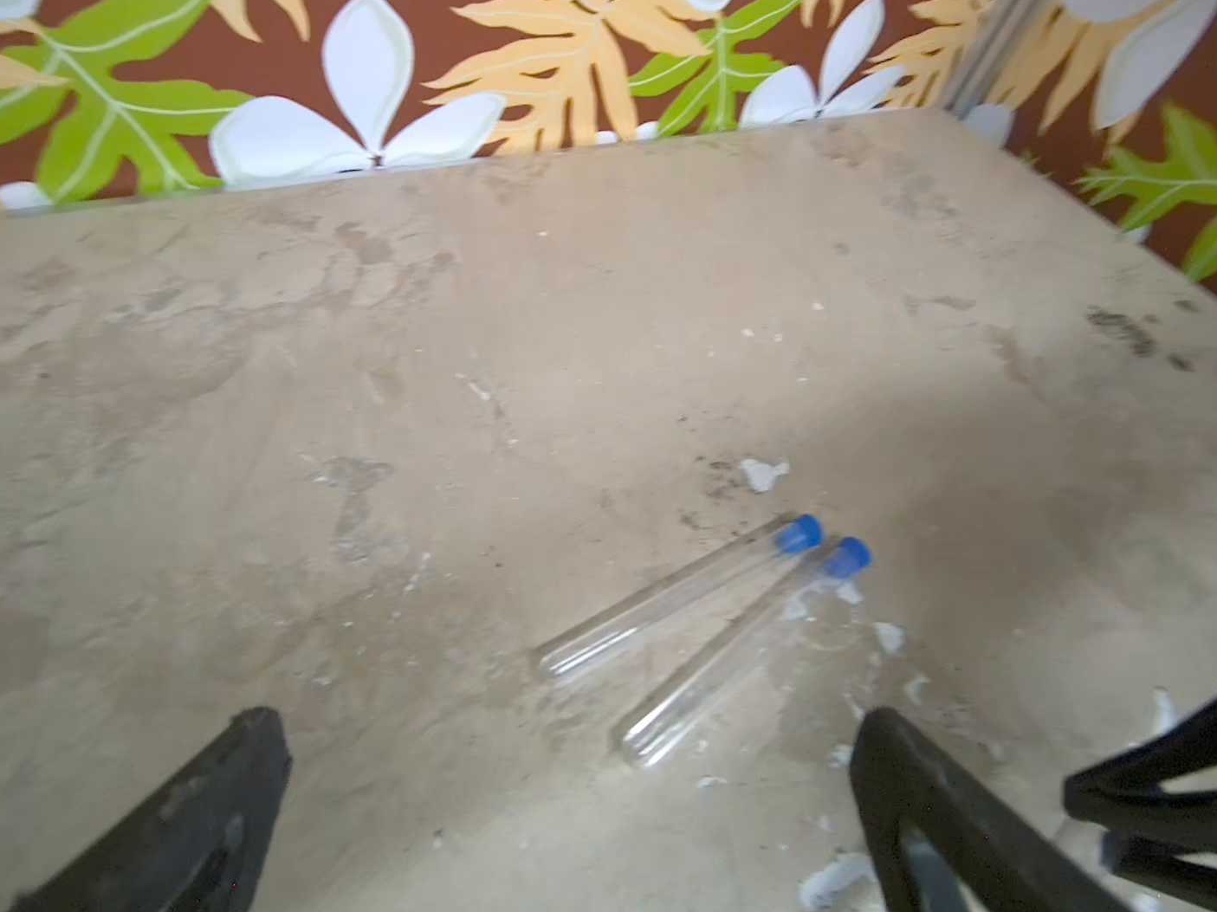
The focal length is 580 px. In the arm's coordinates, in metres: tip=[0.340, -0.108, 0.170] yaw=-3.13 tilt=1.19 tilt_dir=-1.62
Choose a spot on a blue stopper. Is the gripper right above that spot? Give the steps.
Blue stopper: at (797, 535)
Spot straight below the gripper: (509, 864)
Gap right in the picture ≈ 0.139 m
Gap up in the picture ≈ 0.129 m
Picture right, in the arm's axes = (cos(yaw), sin(yaw)) = (cos(-3.13), sin(-3.13)) = (-1.000, -0.012)
Picture up, in the arm's axes = (-sin(yaw), cos(yaw)) = (0.012, -1.000)
Move = gap right · picture right + gap up · picture up = 0.139 · (-1.000, -0.012) + 0.129 · (0.012, -1.000) = (-0.137, -0.131) m
Target = tip + move = (0.340, -0.108) + (-0.137, -0.131) = (0.203, -0.239) m
Length of the move = √((-0.137)² + (-0.131)²) = 0.190 m
Lined up (within 0.02 m)? 0.190 ≥ 0.02, so no
